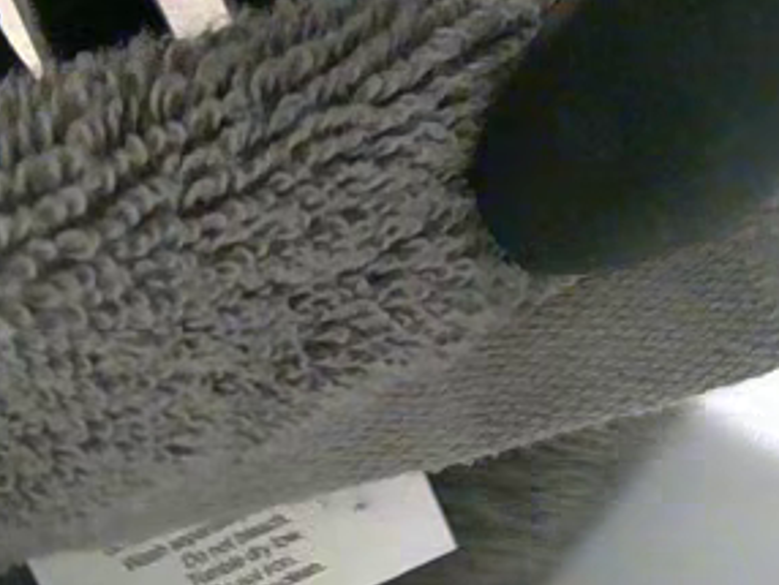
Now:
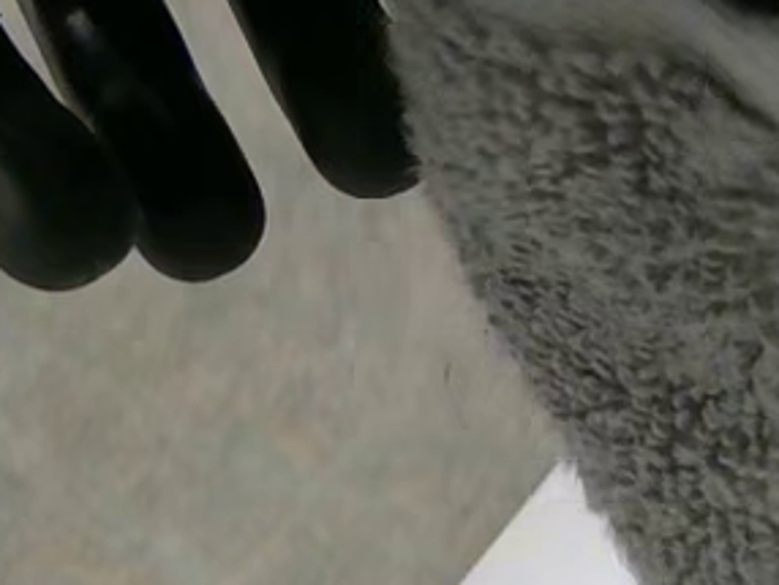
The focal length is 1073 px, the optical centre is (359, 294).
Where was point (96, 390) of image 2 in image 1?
out of view
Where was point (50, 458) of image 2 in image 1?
out of view
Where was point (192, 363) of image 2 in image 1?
out of view
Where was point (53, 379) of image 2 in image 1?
out of view
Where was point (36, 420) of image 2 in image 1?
out of view
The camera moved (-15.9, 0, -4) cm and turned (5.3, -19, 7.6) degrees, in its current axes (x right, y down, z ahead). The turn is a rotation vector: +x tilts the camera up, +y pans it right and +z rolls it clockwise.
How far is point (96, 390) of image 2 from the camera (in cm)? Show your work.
Match in image 1: out of view, so can't triangulate
Depth by eye: about 70.9 cm
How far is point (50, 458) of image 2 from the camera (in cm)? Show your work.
Match in image 1: out of view, so can't triangulate
Depth by eye: about 70.7 cm
